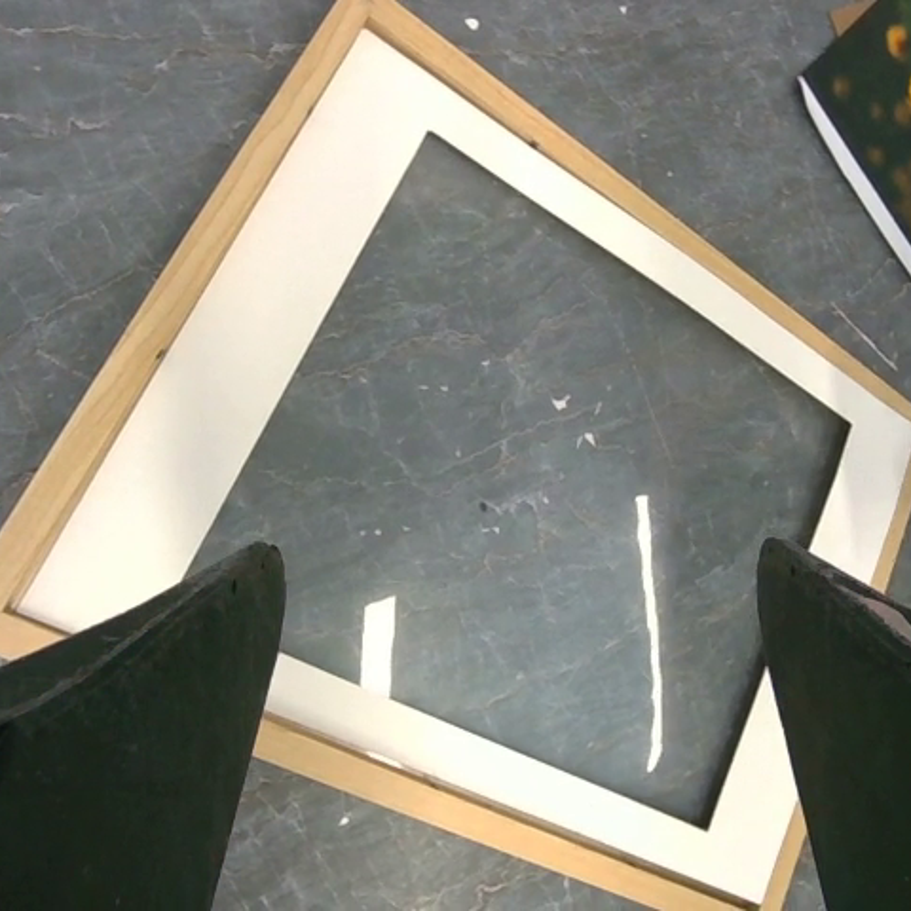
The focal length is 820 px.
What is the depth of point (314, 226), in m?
0.381
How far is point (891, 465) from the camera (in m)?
0.533
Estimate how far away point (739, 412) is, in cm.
48.4
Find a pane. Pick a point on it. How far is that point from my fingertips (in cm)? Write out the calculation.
Where the fingertips would meet: pixel (516, 561), depth ≈ 14.9 cm
Pane: pixel (517, 393), depth ≈ 42.3 cm
Forward = object depth - fingertip depth = 42.3 - 14.9 = 27.4 cm
Right of the fingertips ≈ -0.3 cm
Down from the fingertips ≈ -5.2 cm
Distance = sqrt(forward^2 + right^2 + down^2) = sqrt(27.4^2 + (-0.3)^2 + (-5.2)^2) = 27.9 cm
